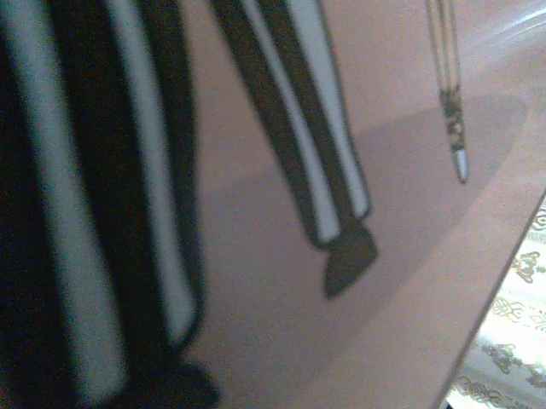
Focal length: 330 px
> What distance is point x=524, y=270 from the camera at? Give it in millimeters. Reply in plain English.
Roughly 483 mm from the viewpoint.
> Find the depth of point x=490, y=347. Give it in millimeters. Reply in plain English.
Its depth is about 503 mm.
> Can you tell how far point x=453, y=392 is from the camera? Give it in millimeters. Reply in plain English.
The depth is 530 mm.
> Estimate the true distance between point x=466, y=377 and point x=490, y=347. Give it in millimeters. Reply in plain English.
I get 63 mm.
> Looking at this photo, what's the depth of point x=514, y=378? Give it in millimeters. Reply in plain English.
It's roughly 481 mm from the lens.
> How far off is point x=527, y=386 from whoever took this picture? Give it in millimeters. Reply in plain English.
Around 471 mm.
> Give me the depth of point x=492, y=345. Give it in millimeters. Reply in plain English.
About 501 mm from the camera.
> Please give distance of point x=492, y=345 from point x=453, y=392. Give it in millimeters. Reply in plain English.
Estimated: 103 mm.
